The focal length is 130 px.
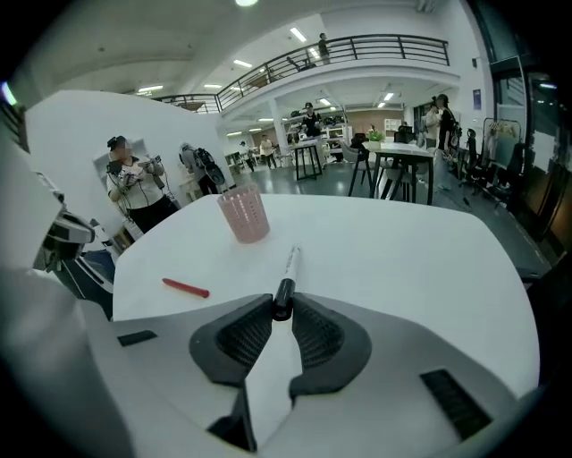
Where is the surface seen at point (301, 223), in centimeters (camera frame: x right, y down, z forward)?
(4.0, -0.6, 31.2)

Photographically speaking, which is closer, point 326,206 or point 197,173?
point 326,206

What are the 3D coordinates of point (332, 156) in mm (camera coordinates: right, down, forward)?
(1667, -2444, 4280)

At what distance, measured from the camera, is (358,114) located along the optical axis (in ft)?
12.13

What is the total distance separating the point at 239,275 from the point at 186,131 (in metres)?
3.86

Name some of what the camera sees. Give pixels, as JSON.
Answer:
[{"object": "marker", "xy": [289, 268]}]

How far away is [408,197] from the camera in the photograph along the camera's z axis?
1427mm

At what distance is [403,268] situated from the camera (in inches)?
6.24

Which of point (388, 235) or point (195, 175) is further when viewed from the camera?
point (195, 175)

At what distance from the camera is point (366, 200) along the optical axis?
13.11 inches

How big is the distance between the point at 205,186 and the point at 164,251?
9.311ft

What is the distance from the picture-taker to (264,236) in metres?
0.29

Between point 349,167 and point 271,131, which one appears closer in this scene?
point 349,167

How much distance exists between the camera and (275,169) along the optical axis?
455.4cm

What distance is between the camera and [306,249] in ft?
0.79

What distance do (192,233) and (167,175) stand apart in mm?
2898

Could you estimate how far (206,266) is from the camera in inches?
10.09

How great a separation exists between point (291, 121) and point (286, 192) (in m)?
2.90
